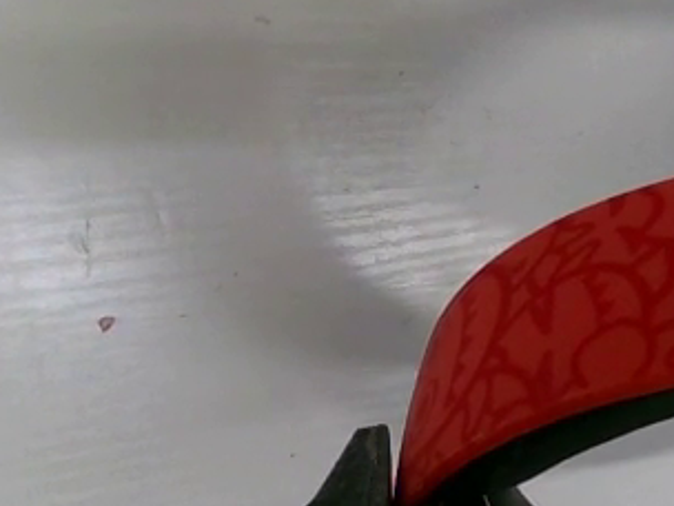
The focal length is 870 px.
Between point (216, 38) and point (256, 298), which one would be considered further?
point (256, 298)

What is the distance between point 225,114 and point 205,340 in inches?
2.10

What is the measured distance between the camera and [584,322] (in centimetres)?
9.5

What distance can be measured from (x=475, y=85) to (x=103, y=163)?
0.08 m

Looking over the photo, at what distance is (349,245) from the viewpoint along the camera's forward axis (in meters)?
0.21

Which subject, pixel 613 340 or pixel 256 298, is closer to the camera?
pixel 613 340

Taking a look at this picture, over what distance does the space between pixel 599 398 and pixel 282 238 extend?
119 millimetres

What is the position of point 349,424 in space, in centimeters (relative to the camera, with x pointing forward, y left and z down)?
(23.0, -0.3, 4.6)

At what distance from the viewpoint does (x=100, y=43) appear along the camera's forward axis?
17.2 cm

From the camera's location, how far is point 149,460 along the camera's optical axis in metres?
0.22

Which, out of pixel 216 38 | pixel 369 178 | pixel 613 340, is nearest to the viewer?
pixel 613 340

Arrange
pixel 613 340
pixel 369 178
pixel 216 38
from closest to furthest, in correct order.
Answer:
pixel 613 340, pixel 216 38, pixel 369 178

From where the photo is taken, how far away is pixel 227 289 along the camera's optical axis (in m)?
0.20

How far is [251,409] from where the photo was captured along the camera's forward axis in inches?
8.60

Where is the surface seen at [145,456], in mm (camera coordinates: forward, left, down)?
(215, 46, 50)

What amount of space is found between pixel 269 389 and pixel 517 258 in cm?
12.1

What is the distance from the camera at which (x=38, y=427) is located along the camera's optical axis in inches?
7.99

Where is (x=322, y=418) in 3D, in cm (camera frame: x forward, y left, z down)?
(22.7, 0.4, 4.3)

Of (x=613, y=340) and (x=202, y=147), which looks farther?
(x=202, y=147)

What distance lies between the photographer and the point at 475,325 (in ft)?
0.36

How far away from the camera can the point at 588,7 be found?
0.650ft

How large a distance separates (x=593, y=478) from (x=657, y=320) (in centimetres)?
19.9

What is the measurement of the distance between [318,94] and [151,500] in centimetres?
11.0
